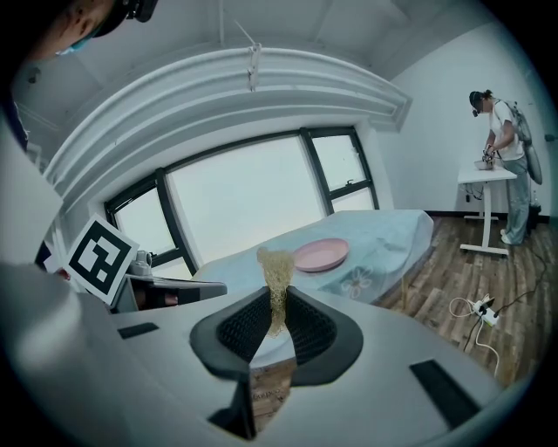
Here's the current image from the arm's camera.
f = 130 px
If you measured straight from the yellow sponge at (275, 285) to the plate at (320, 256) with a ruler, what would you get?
It's about 0.483 metres.
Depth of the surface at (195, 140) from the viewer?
About 0.927 metres from the camera.
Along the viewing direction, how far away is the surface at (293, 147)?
About 1.488 metres from the camera.
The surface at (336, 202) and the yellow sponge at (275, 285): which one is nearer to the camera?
The yellow sponge at (275, 285) is the nearer one.
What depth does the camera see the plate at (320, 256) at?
The plate at (320, 256) sits about 0.542 metres away.
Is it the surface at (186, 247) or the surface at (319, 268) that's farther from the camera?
Farther: the surface at (186, 247)
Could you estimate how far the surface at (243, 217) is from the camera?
About 1.389 metres from the camera.
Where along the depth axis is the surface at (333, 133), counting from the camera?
The depth is 1.531 metres.
